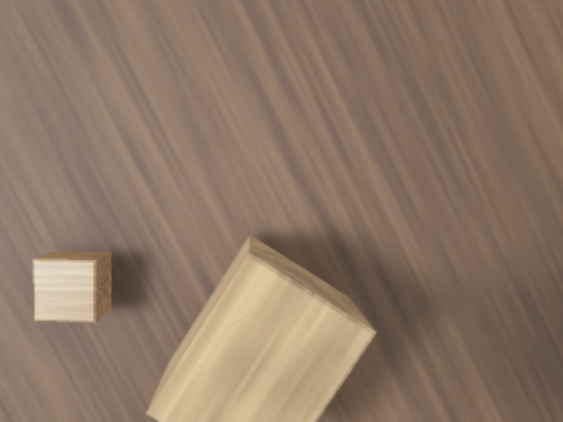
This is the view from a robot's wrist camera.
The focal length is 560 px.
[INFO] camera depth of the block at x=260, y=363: 18.0 cm
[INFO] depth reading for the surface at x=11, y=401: 23.3 cm
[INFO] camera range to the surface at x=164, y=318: 23.4 cm
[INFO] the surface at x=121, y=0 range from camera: 22.5 cm
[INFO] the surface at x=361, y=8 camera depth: 23.0 cm
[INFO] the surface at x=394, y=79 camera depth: 23.3 cm
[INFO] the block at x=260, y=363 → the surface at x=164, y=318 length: 6.9 cm
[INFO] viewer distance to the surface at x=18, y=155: 22.7 cm
